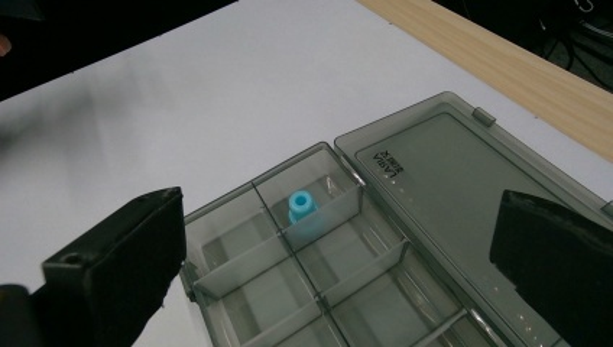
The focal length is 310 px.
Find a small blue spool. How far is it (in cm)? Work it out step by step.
Pixel: (302, 206)
Edge pixels: (289, 210), (311, 197)
Apparent span = sqrt((311 - 289)**2 + (210 - 197)**2) = 26 px
True span ~ 1.8 cm
Distance from the camera = focal length * true span / apparent span = 310 * 1.8 / 26 = 21.5 cm
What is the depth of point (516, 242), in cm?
7.8
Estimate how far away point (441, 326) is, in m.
0.17
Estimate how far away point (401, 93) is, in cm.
31.9
